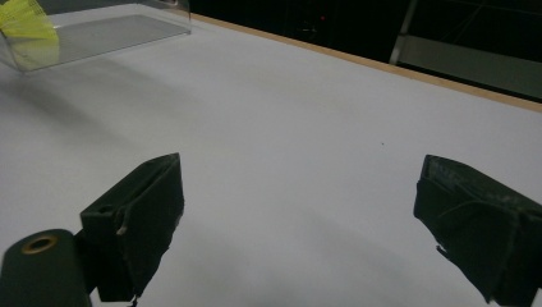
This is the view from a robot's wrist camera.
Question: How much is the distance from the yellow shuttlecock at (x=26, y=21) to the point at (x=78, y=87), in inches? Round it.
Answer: That's roughly 4 in.

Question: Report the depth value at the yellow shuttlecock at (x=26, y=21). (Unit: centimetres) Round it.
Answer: Close to 31 cm.

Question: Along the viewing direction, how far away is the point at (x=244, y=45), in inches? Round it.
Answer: 17 in, roughly.

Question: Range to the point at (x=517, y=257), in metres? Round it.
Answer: The depth is 0.06 m.

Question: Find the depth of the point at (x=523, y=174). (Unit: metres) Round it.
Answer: Its depth is about 0.23 m.

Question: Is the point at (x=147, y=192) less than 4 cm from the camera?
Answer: no

